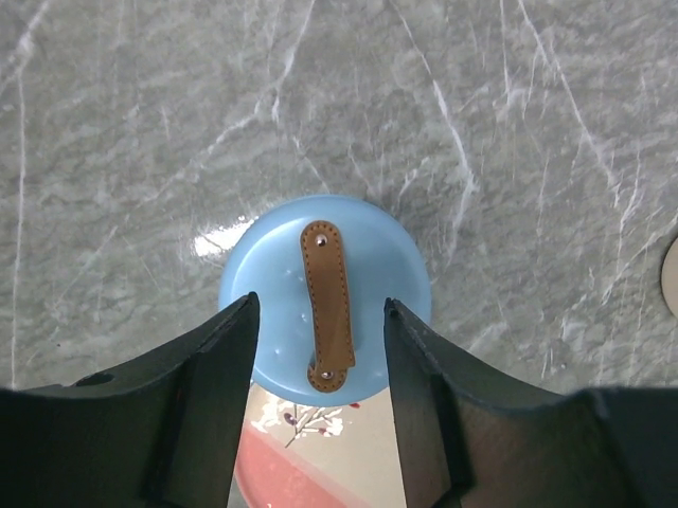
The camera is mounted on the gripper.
Give me the side offset to the blue lid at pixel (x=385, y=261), measured from the fingertips. No need to be exact.
Answer: Something like 3 cm right.
Quick check: fingertips to the brown stitched leather strap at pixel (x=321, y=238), along the approach axis, how far? No need to be exact.
Answer: Something like 5 cm.
Along the approach vector, what's the offset from the TCP to the blue lid? No need to be exact.
Answer: Around 5 cm forward.
